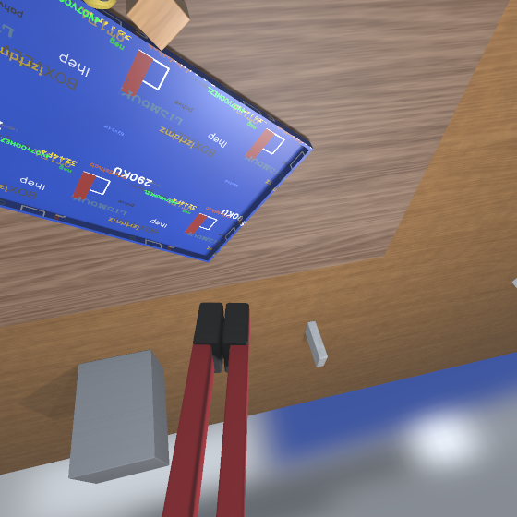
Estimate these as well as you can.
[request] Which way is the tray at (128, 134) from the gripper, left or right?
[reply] left
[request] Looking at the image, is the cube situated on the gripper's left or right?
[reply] left
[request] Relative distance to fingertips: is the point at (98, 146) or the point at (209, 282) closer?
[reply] point at (98, 146)
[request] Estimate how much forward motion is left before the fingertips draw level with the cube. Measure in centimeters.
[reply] 16.0
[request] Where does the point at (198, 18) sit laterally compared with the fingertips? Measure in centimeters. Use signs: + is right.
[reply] -2.8
